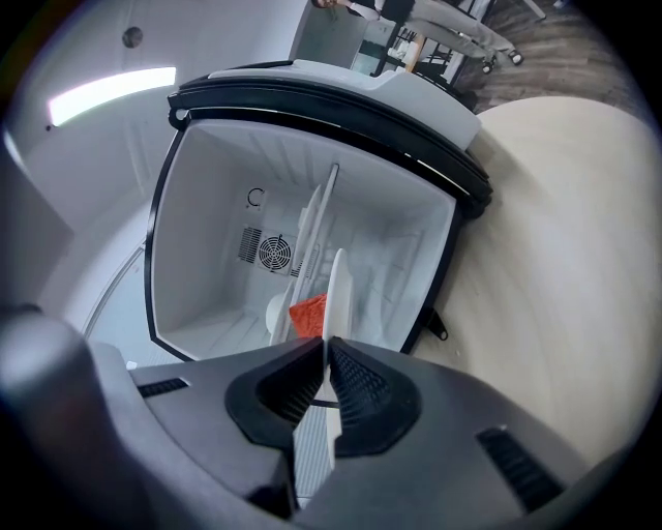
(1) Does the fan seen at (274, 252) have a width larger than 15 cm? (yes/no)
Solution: No.
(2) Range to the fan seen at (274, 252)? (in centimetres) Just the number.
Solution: 37.2
